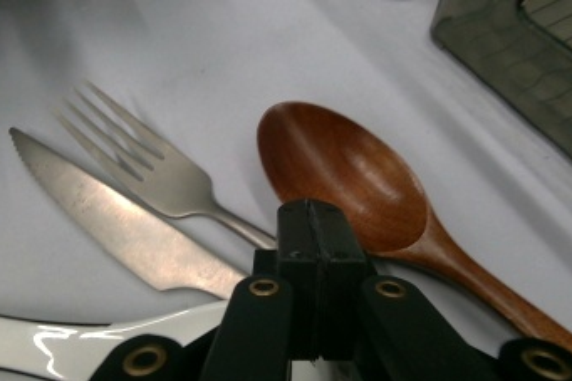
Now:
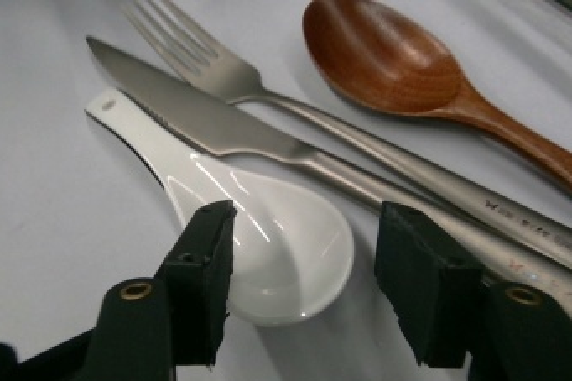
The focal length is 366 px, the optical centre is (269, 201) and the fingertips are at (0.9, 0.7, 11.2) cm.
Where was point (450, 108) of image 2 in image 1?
[415, 249]
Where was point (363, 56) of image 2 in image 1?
[323, 175]
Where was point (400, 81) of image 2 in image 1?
[363, 210]
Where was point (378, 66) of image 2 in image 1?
[339, 189]
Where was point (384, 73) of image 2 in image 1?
[346, 198]
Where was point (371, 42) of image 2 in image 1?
[333, 162]
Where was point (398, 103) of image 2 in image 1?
[361, 236]
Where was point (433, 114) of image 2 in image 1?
[397, 255]
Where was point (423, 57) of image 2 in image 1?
[388, 185]
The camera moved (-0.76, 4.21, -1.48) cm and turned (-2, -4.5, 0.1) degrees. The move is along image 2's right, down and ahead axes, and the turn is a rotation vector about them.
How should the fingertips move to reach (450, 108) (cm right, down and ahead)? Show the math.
In image 1: (415, 249)
Lens distortion: small
Without the rotation = (415, 249) rotated by (2, 4.5, -0.1) degrees = (449, 237)
Disparity in y = 237 − 108 = 129 px
Pixels from centre = 237 − 201 = 36 px
Depth = (focal length × move down − pixels from centre × move ahead) ÷ disparity = (366 × 4.21 − 36 × (-1.48)) ÷ 129 = (1540.86 − (-53.28)) ÷ 129 = 1594.14 ÷ 129 = 12.4 cm
Right of the camera = (x − centre x) × depth ÷ focal length = (450 − 269) × 12.4 ÷ 366 = 6.1 cm
Down from the camera = (y − centre y) × depth ÷ focal length = (108 − 201) × 12.4 ÷ 366 = -3.2 cm
From the fingertips = (right, down, depth) − fingertips = (6.1, -3.2, 12.4) − (0.9, 0.7, 11.2) = (5.2, -3.9, 1.2) cm
If I closed now, would that point be between the fingertips? no
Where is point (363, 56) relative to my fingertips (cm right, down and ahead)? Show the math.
In image 1: (323, 175)
Lens distortion: small
Without the rotation = (323, 175) rotated by (2, 4.5, -0.1) degrees = (353, 162)
Disparity in y = 162 − 56 = 106 px
Pixels from centre = 162 − 201 = -39 px
Depth = (focal length × move down − pixels from centre × move ahead) ÷ disparity = (366 × 4.21 − (-39) × (-1.48)) ÷ 106 = (1540.86 − 57.72) ÷ 106 = 1483.14 ÷ 106 = 14.0 cm
Right of the camera = (x − centre x) × depth ÷ focal length = (363 − 269) × 14.0 ÷ 366 = 3.6 cm
Down from the camera = (y − centre y) × depth ÷ focal length = (56 − 201) × 14.0 ÷ 366 = -5.5 cm
From the fingertips = (right, down, depth) − fingertips = (3.6, -5.5, 14.0) − (0.9, 0.7, 11.2) = (2.7, -6.2, 2.8) cm
If I closed now, would that point be between the fingertips? no
